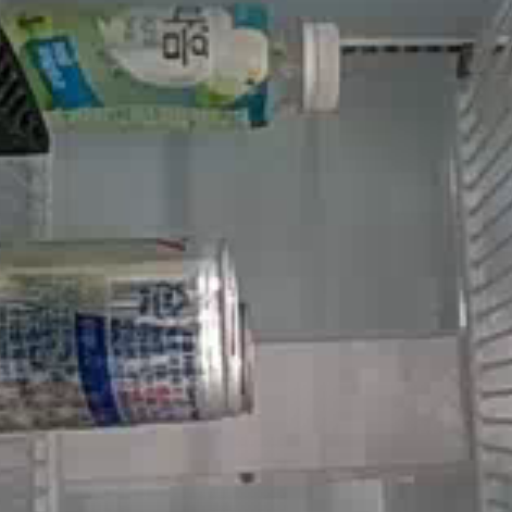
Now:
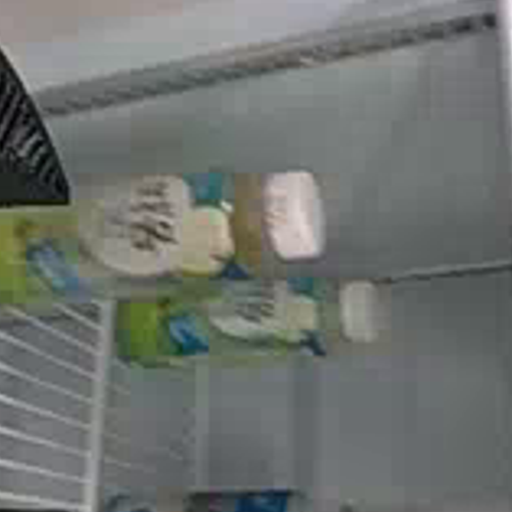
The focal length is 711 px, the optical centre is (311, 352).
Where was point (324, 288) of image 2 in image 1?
[279, 24]
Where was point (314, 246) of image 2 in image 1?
out of view
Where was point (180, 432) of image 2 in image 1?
[19, 234]
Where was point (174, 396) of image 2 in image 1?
[9, 183]
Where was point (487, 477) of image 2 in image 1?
[412, 299]
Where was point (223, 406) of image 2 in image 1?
[74, 203]
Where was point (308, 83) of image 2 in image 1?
out of view
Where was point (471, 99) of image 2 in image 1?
out of view
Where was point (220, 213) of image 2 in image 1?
out of view
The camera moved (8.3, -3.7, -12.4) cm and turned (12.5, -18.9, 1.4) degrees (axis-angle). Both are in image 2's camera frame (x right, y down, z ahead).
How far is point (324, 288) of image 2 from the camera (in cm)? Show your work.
Match in image 1: (279, 24)
Lens distortion: small
With the camera's turn undone = (279, 24) rotated by (-12.5, 18.9, -1.4) degrees = (508, 188)
Disparity in x = 508 − 324 = 184 px
Pixels from centre = 508 − 311 = 197 px
Depth = (focal length × move right − pixels from centre × move ahead) / disparity = (711 × 8.3 − 197 × (-12.4)) / 184 = (5901.3 − (-2442.8)) / 184 = 8344.1 / 184 = 45.3 cm
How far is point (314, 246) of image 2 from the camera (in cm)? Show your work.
Match in image 1: out of view, so can't triangulate
Depth ≈ 33.2 cm
